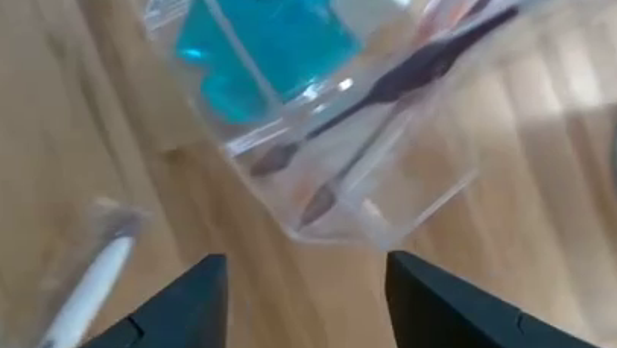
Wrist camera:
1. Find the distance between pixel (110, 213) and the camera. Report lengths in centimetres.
It's 20.9 cm away.
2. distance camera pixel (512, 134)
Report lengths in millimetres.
Pixel (512, 134) sits about 319 mm away.
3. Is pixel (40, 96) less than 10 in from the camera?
yep
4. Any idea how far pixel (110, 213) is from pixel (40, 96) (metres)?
It's about 0.058 m.
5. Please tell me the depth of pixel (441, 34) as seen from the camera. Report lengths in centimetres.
16.3 cm from the camera.
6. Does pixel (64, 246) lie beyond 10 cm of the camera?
yep
